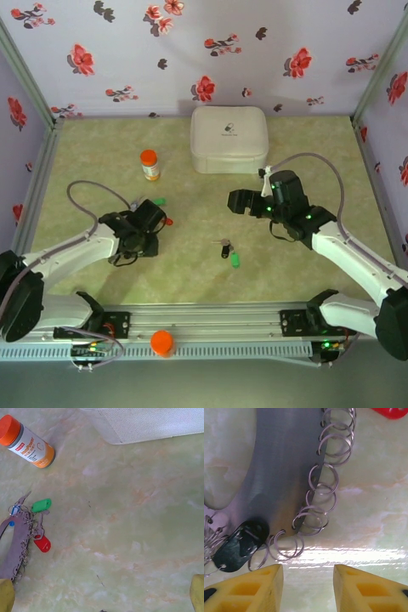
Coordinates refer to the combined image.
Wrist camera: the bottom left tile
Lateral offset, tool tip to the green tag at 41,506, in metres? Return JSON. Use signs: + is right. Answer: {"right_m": -0.112}
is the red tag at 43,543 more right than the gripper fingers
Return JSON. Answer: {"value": false}
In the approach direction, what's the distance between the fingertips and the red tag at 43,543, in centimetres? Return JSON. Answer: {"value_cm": 22.1}
